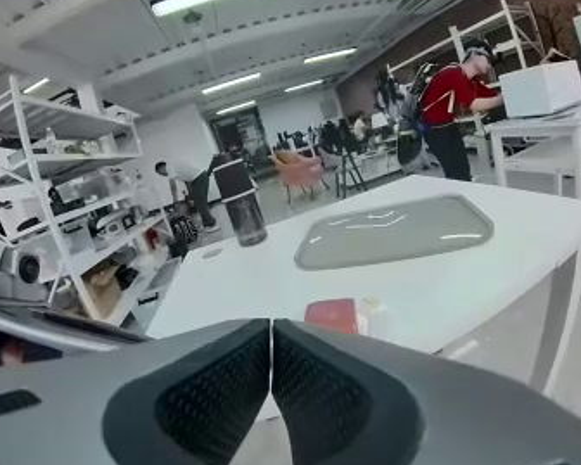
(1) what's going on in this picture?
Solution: a dark gripper points at a white table with a grey tray, a dark container and a small red item on it, while people work among shelves and desks in the room behind.
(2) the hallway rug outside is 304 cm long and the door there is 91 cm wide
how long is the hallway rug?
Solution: the hallway rug is 304 cm long.
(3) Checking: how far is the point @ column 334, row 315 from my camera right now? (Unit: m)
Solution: 0.31
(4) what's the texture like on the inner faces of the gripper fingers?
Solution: they're covered in a fine grid of little bumps or dots.
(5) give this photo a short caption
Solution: gripper over a white table in a workshop
